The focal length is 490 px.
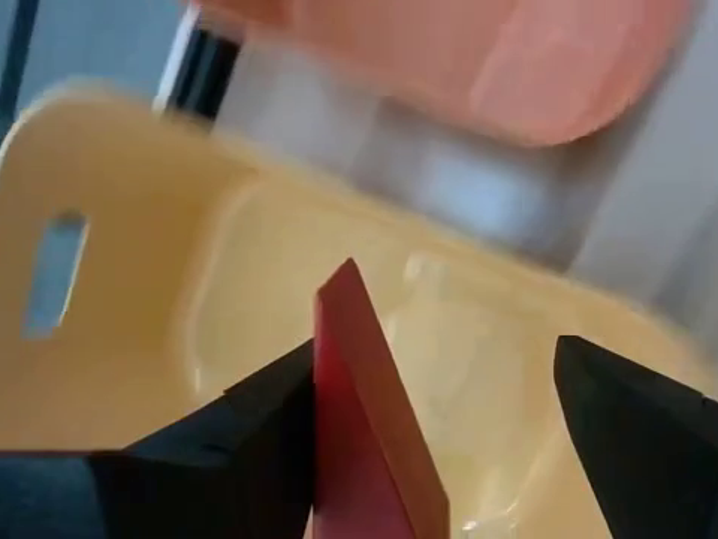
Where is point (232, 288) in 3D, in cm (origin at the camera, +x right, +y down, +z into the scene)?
(-7.6, 1.1, 30.3)

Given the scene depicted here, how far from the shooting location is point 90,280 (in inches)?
10.00

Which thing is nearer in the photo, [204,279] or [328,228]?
[328,228]

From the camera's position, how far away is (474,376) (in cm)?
25.7

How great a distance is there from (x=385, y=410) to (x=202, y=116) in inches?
10.45

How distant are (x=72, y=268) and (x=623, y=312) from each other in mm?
242

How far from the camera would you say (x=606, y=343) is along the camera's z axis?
0.719 feet

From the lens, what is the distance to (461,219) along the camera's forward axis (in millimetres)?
256

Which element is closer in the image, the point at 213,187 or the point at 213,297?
the point at 213,187

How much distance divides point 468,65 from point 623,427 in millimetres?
213

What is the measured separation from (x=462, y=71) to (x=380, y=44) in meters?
0.047

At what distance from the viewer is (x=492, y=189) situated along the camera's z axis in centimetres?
24.9

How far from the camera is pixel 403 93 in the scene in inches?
10.17

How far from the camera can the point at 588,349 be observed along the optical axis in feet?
0.303

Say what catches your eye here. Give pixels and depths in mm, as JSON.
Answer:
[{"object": "red block", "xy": [373, 397], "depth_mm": 84}]

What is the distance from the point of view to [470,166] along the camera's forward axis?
252 millimetres

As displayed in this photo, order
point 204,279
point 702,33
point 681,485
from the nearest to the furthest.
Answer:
point 681,485
point 702,33
point 204,279

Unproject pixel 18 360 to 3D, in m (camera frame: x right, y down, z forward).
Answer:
(-0.156, 0.042, 0.238)
